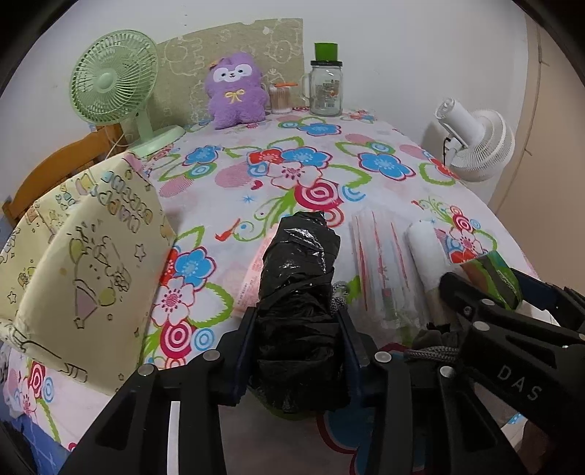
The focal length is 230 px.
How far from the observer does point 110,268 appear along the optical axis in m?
0.100

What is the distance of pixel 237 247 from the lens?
0.184 m

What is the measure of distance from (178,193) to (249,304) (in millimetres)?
192

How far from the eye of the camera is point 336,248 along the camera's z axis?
5.27 inches

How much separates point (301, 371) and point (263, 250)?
110 millimetres

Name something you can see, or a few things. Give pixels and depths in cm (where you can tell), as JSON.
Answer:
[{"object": "pink pack", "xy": [252, 278], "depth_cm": 16.1}, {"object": "jar", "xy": [325, 88], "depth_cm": 39.2}, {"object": "green fan", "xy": [113, 88]}, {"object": "clear red-striped pack", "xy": [380, 256]}, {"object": "purple plush", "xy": [236, 91], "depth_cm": 38.2}, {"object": "white roll", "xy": [424, 252], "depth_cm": 15.1}]

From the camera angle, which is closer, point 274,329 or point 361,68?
point 274,329

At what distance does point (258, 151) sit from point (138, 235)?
0.776ft

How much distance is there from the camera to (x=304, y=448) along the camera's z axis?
0.284 ft

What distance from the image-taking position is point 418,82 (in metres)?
0.480

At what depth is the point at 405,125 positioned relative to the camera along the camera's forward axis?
0.605 m

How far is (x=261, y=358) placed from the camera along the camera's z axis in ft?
0.294

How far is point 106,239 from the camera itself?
0.322ft

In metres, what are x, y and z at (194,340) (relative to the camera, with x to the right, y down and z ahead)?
(-0.067, 0.056, 0.131)

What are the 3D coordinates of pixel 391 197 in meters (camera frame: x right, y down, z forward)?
(0.104, -0.063, 0.222)

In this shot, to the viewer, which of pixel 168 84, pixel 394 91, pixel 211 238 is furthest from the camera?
pixel 394 91

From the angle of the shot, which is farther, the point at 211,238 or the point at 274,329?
the point at 211,238

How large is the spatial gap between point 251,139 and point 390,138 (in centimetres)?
25.4
